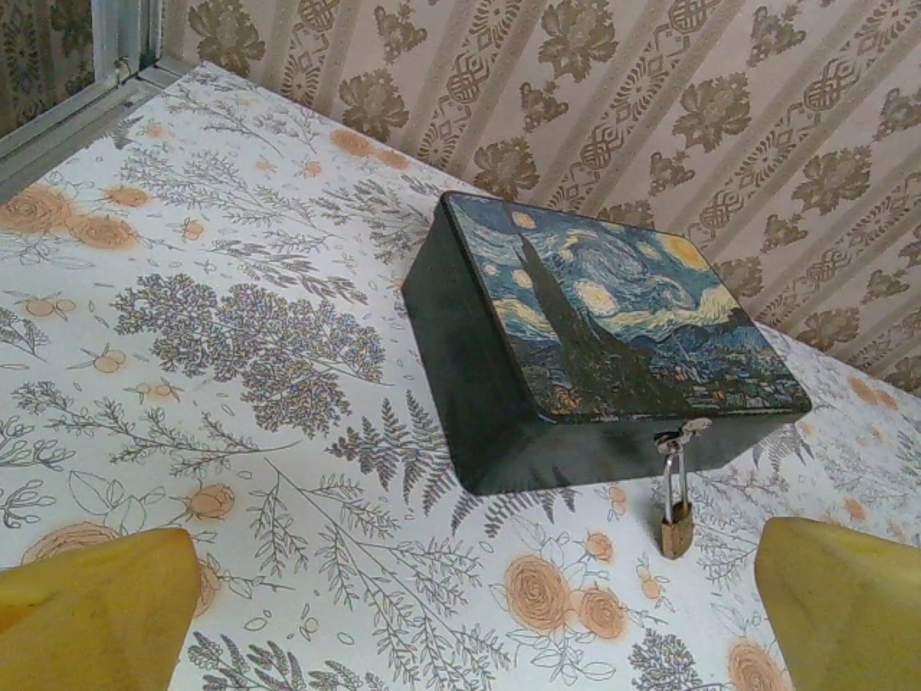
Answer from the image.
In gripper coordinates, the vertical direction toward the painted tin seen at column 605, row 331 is down.
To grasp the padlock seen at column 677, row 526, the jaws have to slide right.
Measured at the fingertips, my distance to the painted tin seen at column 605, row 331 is 261 millimeters.
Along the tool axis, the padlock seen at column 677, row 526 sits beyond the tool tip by 195 millimeters.
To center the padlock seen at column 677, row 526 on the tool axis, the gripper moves 129 millimeters to the right and 180 millimeters down.
